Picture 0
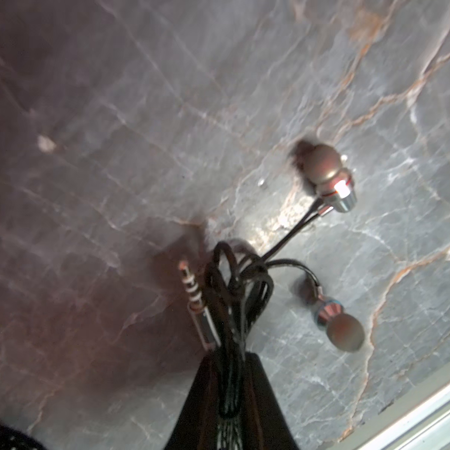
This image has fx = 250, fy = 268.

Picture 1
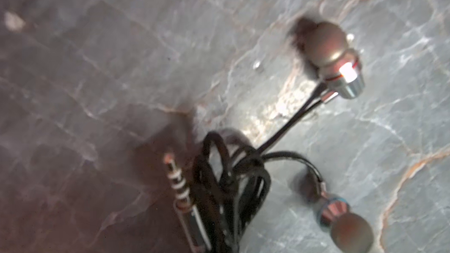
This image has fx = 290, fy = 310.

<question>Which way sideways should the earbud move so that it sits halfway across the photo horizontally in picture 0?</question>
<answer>left</answer>
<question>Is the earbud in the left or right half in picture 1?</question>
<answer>right</answer>
